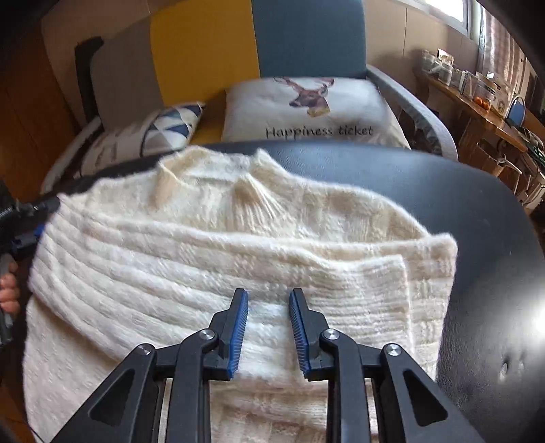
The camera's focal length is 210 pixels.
Where in the image can you see a deer-print cushion? -> <306, 109>
Depth to the cream knitted sweater located at <218, 258>, please. Measure in cm. -> approx. 14.0 cm
